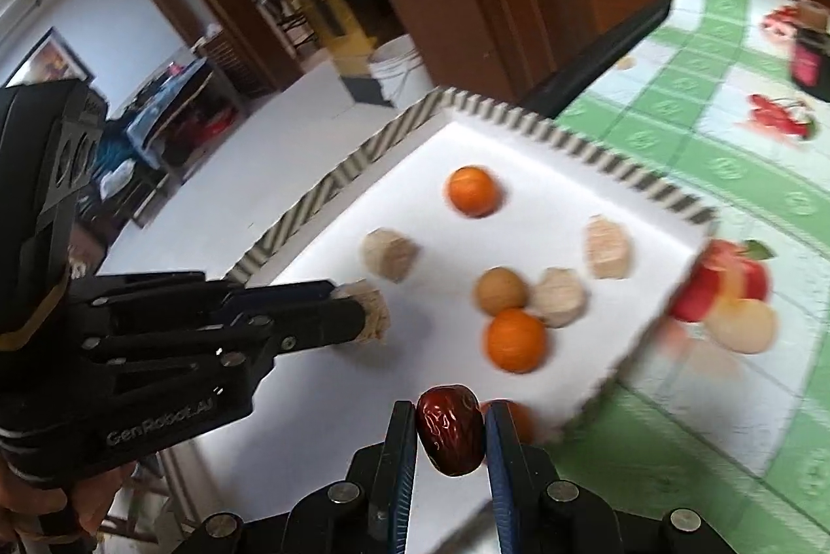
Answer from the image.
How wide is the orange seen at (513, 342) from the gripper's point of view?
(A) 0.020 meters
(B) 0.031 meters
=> (B) 0.031 meters
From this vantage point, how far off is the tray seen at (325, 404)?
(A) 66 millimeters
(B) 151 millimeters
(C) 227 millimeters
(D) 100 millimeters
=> (C) 227 millimeters
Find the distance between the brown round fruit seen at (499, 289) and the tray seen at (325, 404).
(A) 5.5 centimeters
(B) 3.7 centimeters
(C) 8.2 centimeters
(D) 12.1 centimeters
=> (D) 12.1 centimeters
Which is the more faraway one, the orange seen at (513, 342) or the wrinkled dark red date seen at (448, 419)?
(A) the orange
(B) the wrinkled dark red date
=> (A) the orange
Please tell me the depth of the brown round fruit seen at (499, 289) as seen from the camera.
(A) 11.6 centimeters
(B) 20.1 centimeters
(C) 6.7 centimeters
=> (B) 20.1 centimeters
